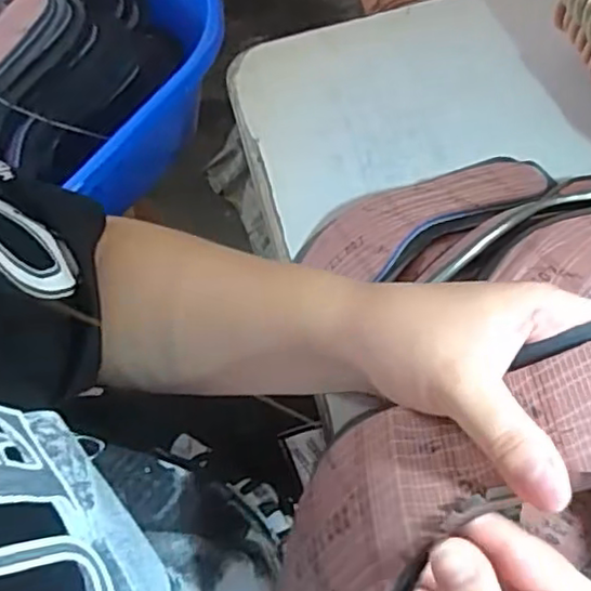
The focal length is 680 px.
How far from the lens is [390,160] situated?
0.578 metres

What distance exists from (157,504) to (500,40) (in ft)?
1.626

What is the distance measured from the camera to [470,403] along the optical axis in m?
0.245

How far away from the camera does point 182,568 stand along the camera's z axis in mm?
367

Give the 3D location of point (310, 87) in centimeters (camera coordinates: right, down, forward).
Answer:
(2.0, -19.5, 64.7)

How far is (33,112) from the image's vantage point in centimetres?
71.3

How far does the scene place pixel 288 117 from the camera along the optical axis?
631 millimetres

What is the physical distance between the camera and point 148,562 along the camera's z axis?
313mm

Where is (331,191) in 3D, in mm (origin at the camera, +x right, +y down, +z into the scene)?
(35, -88, 575)

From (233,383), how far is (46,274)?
0.105 m

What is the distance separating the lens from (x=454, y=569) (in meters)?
0.238

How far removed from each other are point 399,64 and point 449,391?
46.7cm

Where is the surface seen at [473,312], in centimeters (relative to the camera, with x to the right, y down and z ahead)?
(7.2, 0.7, 26.2)

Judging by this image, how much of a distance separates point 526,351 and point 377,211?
0.266 meters

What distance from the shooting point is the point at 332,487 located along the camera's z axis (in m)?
0.305

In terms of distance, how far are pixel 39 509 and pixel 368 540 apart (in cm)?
11.9

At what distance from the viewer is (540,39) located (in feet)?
1.945
